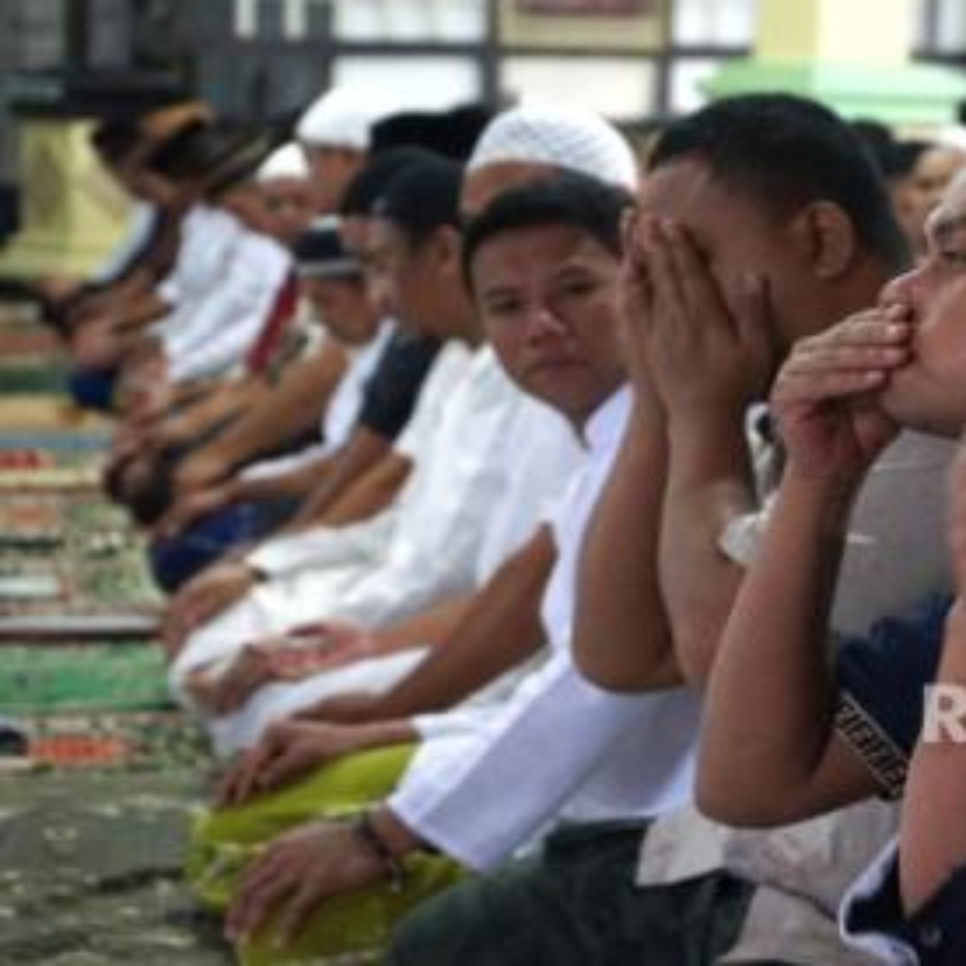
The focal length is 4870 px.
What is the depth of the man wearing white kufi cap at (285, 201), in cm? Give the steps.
Opposite edges: (274, 150), (290, 247)
Physical size ≈ 30.3 cm
Apparent size = √((290 − 274)² + (247 − 150)²) = 98 px
Depth = focal length × physical size ÷ apparent size = 4870 × 30.3 ÷ 98 = 1505.7 cm
